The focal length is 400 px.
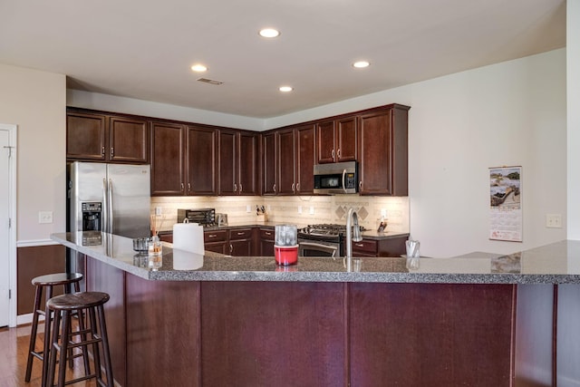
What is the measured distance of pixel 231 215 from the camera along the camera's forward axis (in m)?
6.35

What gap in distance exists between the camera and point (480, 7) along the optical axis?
2.72 m

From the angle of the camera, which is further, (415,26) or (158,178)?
(158,178)

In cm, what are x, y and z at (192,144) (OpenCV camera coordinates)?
(-137, -69, 558)

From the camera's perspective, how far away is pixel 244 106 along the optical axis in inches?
225

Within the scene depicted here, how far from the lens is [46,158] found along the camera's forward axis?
4.16m

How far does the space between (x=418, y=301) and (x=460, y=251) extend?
2.71m

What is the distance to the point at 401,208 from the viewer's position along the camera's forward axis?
4.70m

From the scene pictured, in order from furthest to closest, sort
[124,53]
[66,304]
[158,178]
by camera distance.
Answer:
[158,178], [124,53], [66,304]

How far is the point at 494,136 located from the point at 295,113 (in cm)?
303

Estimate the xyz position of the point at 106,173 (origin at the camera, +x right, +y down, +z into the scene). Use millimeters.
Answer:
(-2037, -221, 4422)

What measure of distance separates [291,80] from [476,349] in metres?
3.41

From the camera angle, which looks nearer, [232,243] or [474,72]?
[474,72]

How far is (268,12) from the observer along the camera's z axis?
2787 mm

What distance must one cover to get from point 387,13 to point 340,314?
2.15 meters

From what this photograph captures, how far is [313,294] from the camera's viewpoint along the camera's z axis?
1777 mm

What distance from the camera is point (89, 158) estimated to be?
4656mm

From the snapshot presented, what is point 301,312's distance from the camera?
1.79 metres

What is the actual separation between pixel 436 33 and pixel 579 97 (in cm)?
112

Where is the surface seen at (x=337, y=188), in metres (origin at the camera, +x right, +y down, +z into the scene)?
(0.59, -0.07, 4.97)

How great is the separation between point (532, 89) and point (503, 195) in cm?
99

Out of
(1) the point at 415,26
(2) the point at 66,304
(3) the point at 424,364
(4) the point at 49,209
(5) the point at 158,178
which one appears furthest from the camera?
(5) the point at 158,178

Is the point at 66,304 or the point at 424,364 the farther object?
the point at 66,304
